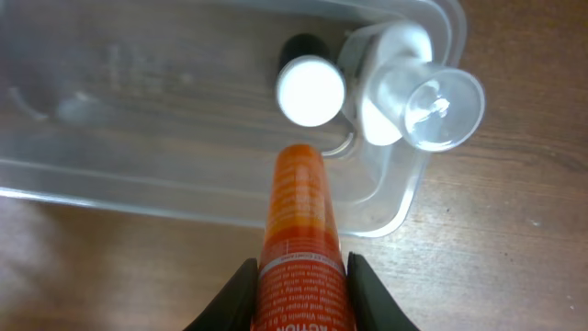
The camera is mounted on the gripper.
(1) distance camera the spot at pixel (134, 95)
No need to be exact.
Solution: 25 cm
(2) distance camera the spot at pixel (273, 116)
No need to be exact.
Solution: 25 cm
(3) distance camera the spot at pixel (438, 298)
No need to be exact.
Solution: 33 cm
